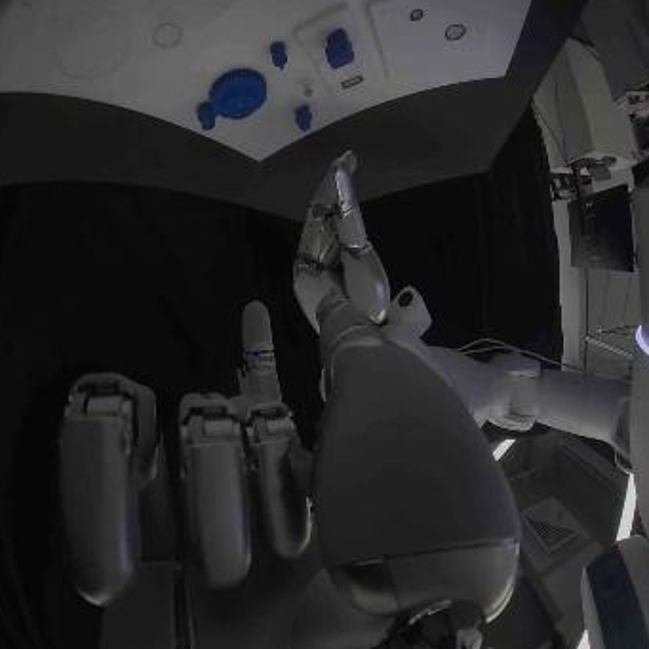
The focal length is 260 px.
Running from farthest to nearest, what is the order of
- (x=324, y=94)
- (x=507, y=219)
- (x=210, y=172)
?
(x=507, y=219) > (x=210, y=172) > (x=324, y=94)

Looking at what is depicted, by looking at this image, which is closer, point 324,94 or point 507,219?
point 324,94

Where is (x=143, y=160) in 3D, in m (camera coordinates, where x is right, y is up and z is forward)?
(-0.246, 0.192, 0.281)

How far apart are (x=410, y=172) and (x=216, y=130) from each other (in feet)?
1.568

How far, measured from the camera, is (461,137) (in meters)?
0.429

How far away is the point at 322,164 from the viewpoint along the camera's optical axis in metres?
0.487

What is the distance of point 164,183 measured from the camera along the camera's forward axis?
14.21 inches

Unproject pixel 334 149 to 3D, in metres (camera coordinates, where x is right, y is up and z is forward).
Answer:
(0.019, 0.258, 0.436)

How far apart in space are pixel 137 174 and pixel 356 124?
337 millimetres

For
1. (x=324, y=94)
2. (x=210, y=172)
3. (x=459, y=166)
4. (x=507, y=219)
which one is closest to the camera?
(x=324, y=94)

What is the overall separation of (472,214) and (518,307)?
48.3 cm

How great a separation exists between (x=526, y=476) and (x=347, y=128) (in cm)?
347.8

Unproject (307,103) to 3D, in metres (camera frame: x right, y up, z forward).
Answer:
(-0.020, 0.234, 0.295)

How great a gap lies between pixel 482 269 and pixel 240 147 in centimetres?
137.4

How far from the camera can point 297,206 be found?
0.706 metres

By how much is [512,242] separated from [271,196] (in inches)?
51.29

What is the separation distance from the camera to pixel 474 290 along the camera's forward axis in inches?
50.36

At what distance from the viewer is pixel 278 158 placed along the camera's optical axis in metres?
0.424

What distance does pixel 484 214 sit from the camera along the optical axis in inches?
48.18

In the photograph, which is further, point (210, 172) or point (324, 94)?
point (210, 172)

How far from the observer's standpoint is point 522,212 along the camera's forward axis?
1.129 m

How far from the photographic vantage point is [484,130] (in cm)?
39.4

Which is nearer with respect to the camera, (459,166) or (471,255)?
(459,166)
